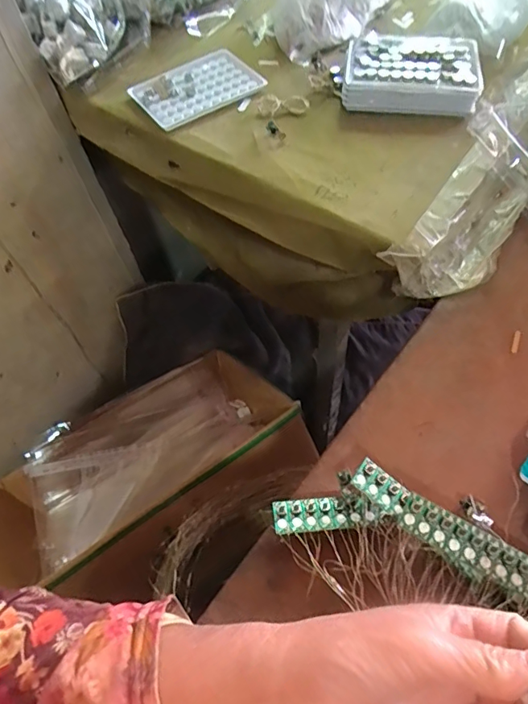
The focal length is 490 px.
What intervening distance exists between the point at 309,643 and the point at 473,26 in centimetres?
59.8

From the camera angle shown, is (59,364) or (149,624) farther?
(59,364)

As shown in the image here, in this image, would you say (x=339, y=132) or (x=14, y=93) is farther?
(x=14, y=93)

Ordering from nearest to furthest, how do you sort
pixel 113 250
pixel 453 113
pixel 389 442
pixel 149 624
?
pixel 149 624
pixel 389 442
pixel 453 113
pixel 113 250

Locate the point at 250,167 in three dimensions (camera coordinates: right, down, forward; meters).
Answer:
(-0.013, -0.179, 0.469)

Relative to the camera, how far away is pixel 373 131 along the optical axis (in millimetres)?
490

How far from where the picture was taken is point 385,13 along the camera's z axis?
1.991ft

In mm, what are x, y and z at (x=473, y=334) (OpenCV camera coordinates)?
(172, -14, 398)

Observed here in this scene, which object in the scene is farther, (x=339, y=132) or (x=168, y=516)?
(x=168, y=516)

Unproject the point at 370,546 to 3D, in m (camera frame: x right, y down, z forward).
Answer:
(0.063, 0.116, 0.289)

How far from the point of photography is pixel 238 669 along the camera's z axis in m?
0.215

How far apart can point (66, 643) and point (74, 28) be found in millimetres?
589

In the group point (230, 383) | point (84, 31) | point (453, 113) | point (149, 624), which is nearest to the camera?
point (149, 624)

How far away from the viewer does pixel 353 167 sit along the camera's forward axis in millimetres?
457

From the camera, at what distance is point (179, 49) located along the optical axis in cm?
59.5

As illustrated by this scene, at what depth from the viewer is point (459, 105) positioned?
1.557 ft

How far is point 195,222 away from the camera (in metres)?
0.612

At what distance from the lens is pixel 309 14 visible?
21.57 inches

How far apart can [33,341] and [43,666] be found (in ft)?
1.762

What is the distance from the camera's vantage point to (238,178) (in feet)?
1.552

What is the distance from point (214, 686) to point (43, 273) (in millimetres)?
599

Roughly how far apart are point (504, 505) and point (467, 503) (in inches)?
1.25

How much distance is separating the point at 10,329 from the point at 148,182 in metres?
0.274
